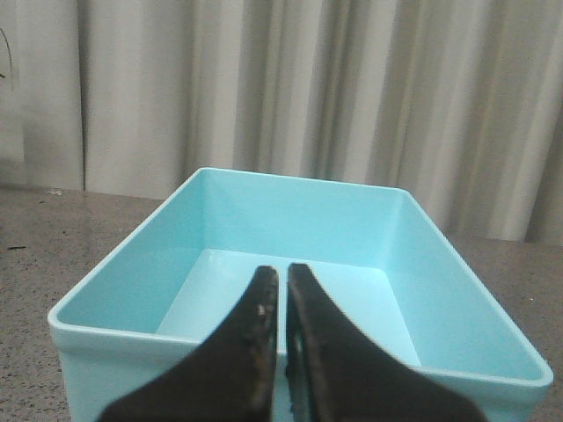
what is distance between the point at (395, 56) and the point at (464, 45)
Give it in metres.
0.093 m.
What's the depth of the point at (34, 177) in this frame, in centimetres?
69.1 cm.
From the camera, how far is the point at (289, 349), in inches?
3.9 in.
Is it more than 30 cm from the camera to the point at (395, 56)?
Yes.
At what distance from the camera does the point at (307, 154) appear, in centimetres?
66.1 cm.
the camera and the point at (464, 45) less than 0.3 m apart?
No.
